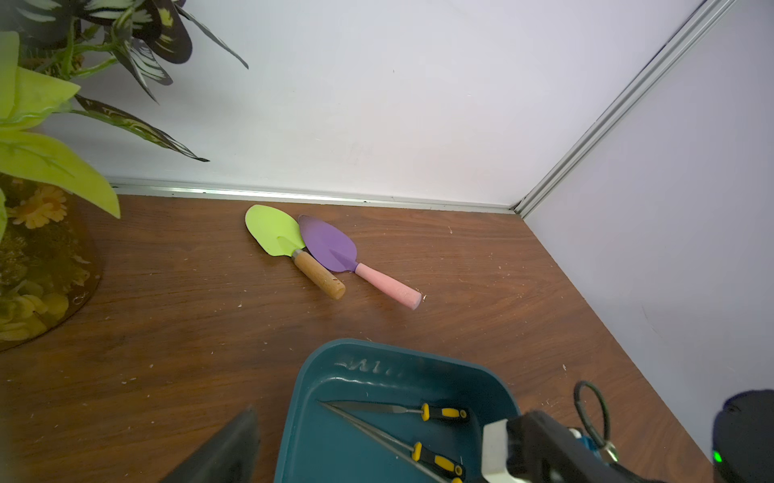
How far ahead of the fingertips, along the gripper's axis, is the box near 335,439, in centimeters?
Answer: Roughly 10.7 cm ahead of the tips.
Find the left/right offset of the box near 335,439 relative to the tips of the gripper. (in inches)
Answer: Looks like 2.1 in left.
